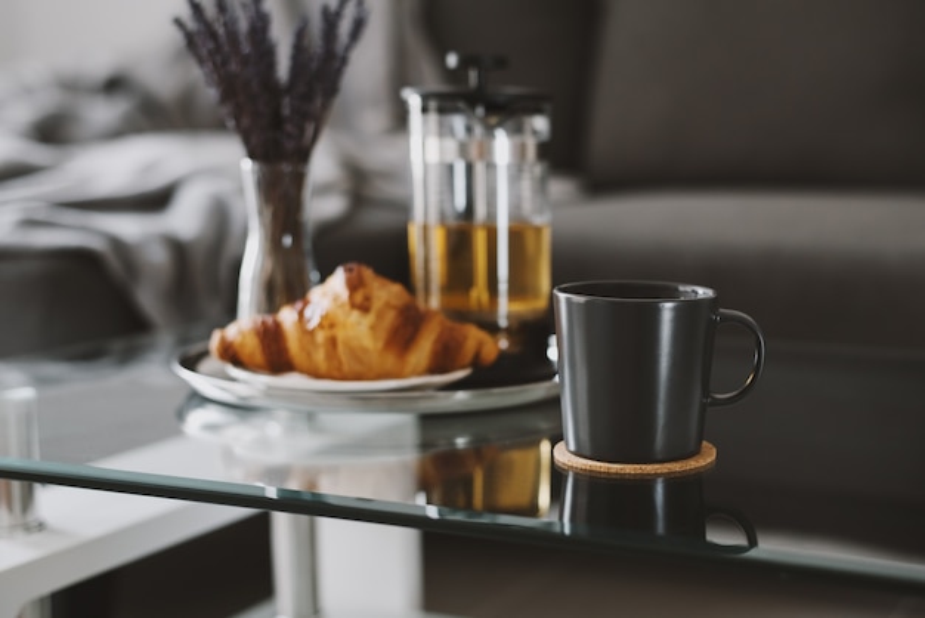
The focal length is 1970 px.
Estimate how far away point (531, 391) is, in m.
1.252
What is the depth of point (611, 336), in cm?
106.8
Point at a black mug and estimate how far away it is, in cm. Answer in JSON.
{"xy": [640, 367], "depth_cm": 106.9}
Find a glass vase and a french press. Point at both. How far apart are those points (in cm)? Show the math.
Glass vase: pixel (275, 237), depth ≈ 141.3 cm
French press: pixel (479, 203), depth ≈ 138.1 cm
Offset in the image plane ≈ 14.8 cm
Depth offset = 141.3 − 138.1 = 3.2 cm
Distance = √(offset in the image plane² + depth offset²) = √(14.8² + 3.2²) = 15.1 cm
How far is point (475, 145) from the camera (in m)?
1.384
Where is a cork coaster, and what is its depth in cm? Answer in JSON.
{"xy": [636, 469], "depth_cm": 108.4}
